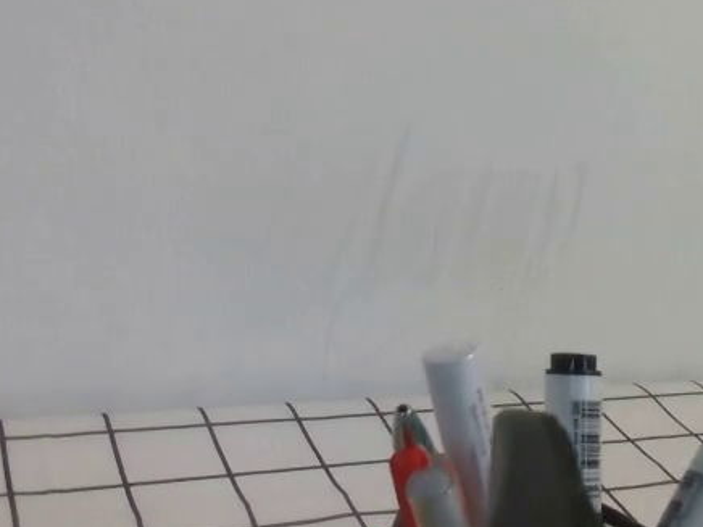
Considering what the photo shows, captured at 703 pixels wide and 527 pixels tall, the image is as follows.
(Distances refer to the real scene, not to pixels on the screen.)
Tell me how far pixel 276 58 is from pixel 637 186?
22.4 centimetres

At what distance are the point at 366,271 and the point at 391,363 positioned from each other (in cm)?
6.0

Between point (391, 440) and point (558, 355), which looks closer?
point (558, 355)

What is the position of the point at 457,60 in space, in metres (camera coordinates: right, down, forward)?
(0.050, -0.097, 0.469)

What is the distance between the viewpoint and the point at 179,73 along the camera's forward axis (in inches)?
16.70

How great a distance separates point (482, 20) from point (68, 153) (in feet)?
0.654

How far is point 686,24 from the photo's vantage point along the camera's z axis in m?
0.509

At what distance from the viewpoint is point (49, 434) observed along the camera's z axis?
45.2 centimetres

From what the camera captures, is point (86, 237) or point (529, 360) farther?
point (529, 360)

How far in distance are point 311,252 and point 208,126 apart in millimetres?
84

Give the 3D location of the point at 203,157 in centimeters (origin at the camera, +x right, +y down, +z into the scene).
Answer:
(-6.6, -4.8, 44.4)

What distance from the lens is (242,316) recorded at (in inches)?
19.09

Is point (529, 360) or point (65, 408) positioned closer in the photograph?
point (65, 408)

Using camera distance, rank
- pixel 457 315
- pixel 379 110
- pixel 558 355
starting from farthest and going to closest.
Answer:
1. pixel 457 315
2. pixel 379 110
3. pixel 558 355

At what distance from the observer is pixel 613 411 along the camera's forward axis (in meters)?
0.576

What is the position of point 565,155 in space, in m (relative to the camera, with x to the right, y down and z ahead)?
(0.113, -0.057, 0.515)

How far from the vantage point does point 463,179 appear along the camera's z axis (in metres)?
0.499

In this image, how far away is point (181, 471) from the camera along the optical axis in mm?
441

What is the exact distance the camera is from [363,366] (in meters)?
0.524

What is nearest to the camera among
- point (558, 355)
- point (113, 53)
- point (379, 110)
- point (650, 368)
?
point (558, 355)

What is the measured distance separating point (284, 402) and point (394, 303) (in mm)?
77

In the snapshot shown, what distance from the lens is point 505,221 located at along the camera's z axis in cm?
52.0

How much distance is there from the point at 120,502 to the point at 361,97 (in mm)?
210
